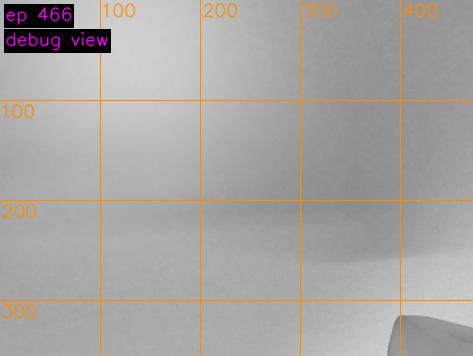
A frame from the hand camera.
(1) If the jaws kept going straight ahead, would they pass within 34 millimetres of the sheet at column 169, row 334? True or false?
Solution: True.
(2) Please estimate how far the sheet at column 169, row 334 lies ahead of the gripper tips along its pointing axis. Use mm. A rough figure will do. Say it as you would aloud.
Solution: Eighteen millimetres.
